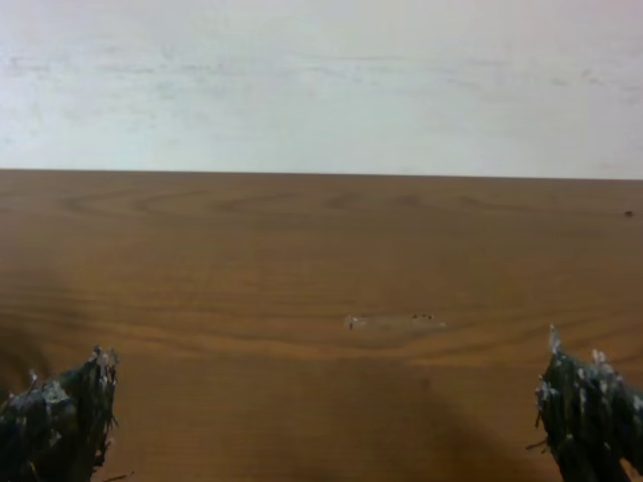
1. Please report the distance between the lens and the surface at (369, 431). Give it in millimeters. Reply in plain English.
The surface at (369, 431) sits 272 mm from the camera.
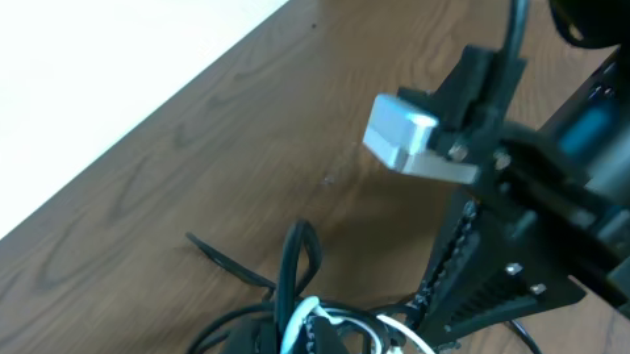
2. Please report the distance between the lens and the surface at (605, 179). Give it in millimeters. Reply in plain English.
The surface at (605, 179) sits 186 mm from the camera.
